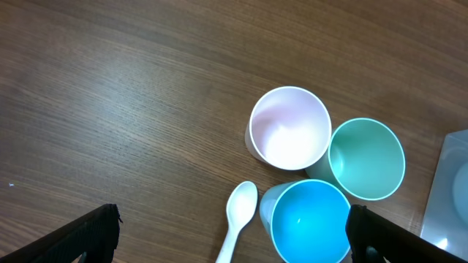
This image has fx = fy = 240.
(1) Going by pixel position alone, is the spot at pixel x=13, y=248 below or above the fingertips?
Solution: below
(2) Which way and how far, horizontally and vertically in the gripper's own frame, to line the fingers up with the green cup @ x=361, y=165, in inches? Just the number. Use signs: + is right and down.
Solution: 5.6, 3.1
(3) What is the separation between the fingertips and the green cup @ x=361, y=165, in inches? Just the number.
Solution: 8.7
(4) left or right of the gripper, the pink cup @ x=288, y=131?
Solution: right
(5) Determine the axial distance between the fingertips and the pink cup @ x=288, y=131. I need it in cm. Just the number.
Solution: 18.9
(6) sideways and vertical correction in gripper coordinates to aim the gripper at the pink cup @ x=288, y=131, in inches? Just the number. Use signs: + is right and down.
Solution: 2.6, 2.2
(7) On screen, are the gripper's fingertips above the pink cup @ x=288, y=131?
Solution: no
